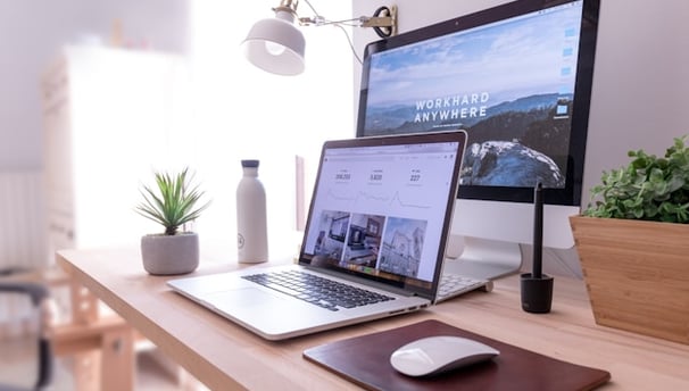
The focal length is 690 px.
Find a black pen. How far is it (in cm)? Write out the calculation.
Location: (538, 230)
Edge pixels: (537, 277), (539, 181)
Size in pixels = sqrt((539 - 537)^2 + (277 - 181)^2) = 96 px
True size: about 13.0 cm
Depth = focal length * true size / size in pixels = 690 * 13.0 / 96 = 93.4 cm
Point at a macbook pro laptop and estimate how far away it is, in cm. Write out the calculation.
Location: (355, 242)
Edge pixels: (241, 324), (464, 147)
Size in pixels = sqrt((464 - 241)^2 + (324 - 147)^2) = 285 px
True size: about 41.6 cm
Depth = focal length * true size / size in pixels = 690 * 41.6 / 285 = 100.7 cm
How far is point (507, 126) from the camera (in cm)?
108.4
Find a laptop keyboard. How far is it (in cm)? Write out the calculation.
Location: (317, 289)
Edge pixels: (242, 276), (393, 299)
Size in pixels = sqrt((393 - 242)^2 + (299 - 276)^2) = 153 px
True size: about 21.7 cm
Depth = focal length * true size / size in pixels = 690 * 21.7 / 153 = 97.9 cm
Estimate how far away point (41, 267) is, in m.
1.706
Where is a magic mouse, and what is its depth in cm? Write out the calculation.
Location: (439, 355)
Edge pixels: (390, 360), (497, 350)
Size in pixels = sqrt((497 - 390)^2 + (360 - 350)^2) = 107 px
True size: about 10.9 cm
Depth = focal length * true size / size in pixels = 690 * 10.9 / 107 = 70.3 cm
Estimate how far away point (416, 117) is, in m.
1.219
